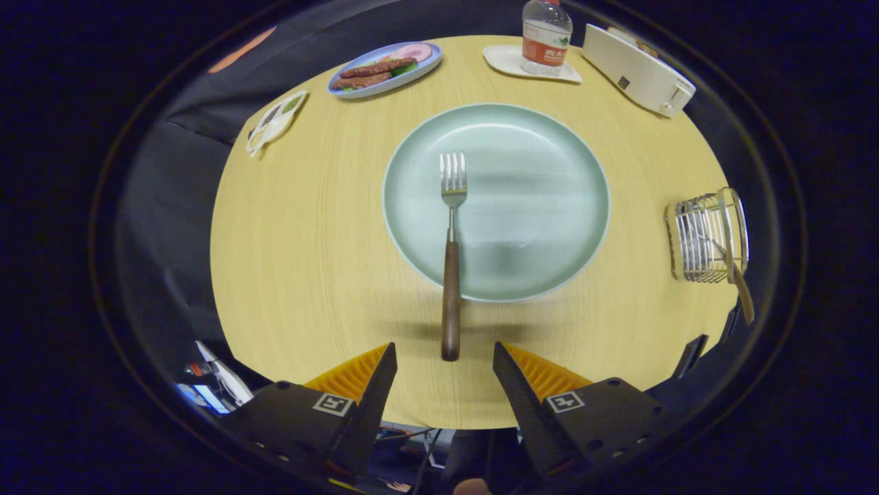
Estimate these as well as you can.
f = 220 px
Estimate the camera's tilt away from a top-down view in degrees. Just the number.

13

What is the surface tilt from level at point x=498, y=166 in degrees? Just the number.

2

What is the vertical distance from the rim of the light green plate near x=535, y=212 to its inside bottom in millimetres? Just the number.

22

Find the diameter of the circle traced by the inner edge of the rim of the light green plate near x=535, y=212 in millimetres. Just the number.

206

